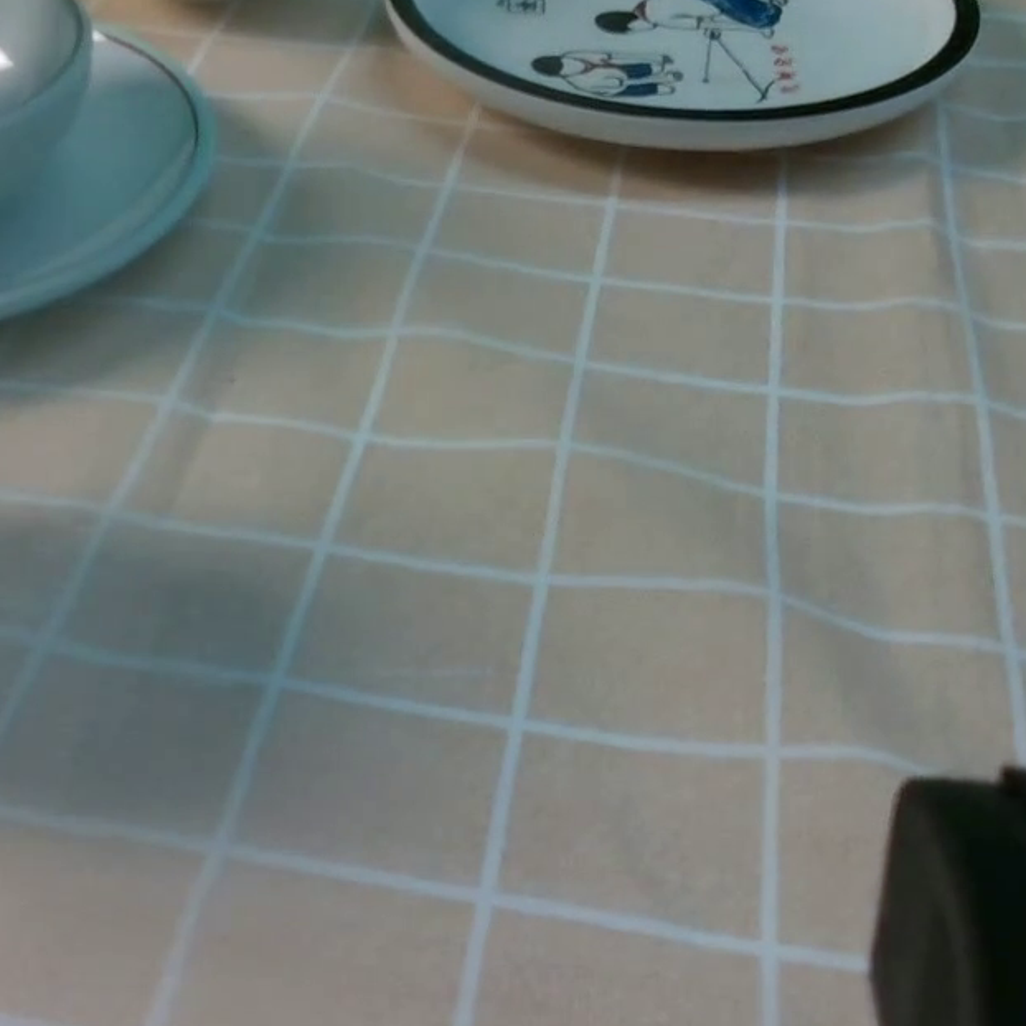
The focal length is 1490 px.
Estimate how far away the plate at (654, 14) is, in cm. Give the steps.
True span: about 18.6 cm
Edge pixels: (388, 2), (978, 30)
Span in the image = sqrt((978 - 388)^2 + (30 - 2)^2) = 591 px
Distance = focal length * true span / span in the image = 1490 * 18.6 / 591 = 46.9 cm
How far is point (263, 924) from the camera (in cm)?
25.6
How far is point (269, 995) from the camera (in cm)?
24.6
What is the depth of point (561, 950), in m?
0.254
